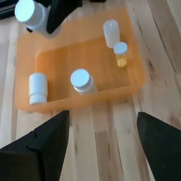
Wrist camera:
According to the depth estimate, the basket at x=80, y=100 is 0.324 m from the camera.
